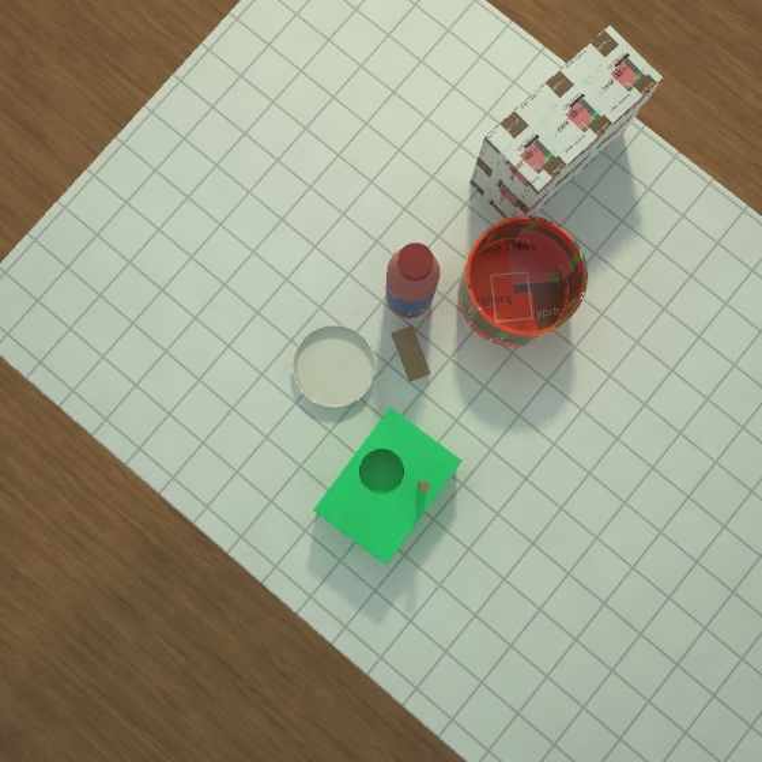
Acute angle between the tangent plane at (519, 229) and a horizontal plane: 90°
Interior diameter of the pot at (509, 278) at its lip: 11 cm
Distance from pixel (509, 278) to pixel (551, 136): 15 cm
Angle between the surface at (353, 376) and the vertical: 90°
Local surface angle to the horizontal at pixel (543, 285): 0°
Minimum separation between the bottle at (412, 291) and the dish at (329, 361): 4 cm
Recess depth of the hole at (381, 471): 3 cm
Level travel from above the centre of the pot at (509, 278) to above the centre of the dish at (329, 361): 20 cm
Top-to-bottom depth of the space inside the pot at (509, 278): 7 cm
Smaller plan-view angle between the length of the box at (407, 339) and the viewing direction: 22°
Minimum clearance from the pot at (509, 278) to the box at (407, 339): 5 cm
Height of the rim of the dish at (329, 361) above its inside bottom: 1 cm
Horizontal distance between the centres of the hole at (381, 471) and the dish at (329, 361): 11 cm
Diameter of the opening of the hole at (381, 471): 4 cm
